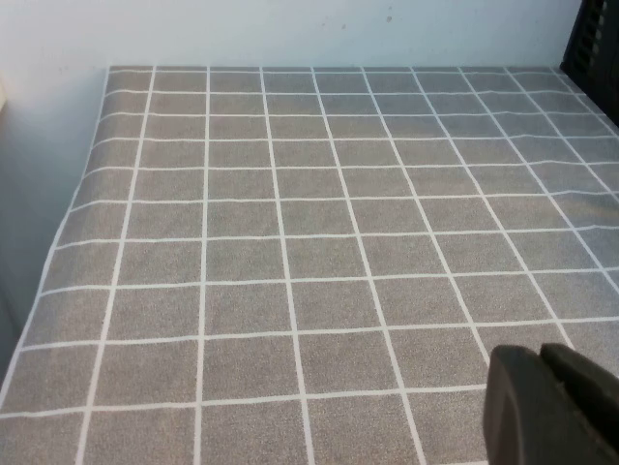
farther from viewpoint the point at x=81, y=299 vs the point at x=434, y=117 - The point at x=434, y=117.
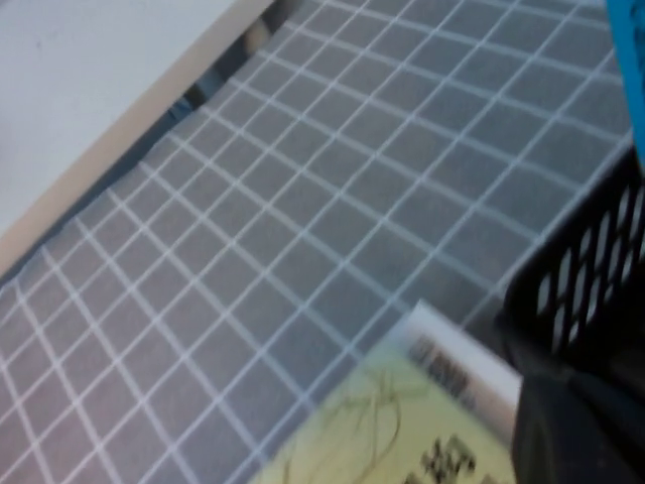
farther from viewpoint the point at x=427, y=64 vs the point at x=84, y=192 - The point at x=84, y=192.
